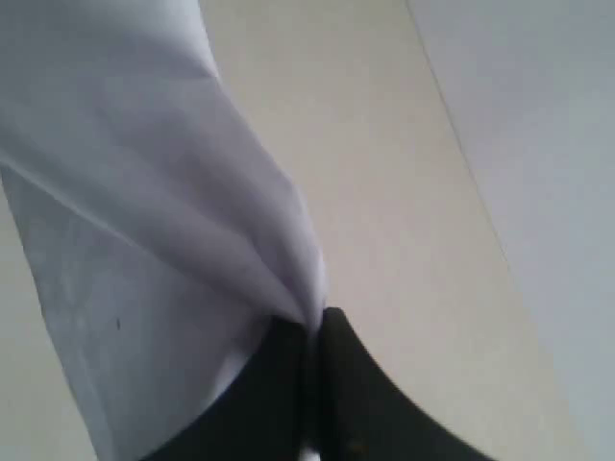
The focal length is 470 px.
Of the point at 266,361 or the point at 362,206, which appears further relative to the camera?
the point at 362,206

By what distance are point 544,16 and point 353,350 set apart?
60.3 centimetres

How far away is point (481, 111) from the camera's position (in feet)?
2.187

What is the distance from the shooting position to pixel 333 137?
0.587 m

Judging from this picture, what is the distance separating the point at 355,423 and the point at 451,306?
580mm

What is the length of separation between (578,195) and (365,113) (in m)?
0.279

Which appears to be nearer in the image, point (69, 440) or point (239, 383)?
point (239, 383)

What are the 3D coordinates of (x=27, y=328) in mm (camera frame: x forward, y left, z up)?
(375, 218, -92)

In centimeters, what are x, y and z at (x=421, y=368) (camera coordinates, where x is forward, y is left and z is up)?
(56.1, -13.6, -18.5)

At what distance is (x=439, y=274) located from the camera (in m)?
0.619

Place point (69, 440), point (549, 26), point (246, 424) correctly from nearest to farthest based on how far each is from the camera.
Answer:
point (246, 424), point (69, 440), point (549, 26)

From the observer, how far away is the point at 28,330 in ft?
1.231

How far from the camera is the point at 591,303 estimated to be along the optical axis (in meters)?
0.596

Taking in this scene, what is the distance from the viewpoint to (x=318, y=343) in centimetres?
10.0

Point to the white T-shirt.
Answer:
[145, 212]

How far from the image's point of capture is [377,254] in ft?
1.886

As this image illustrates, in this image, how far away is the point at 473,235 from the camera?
2.212ft
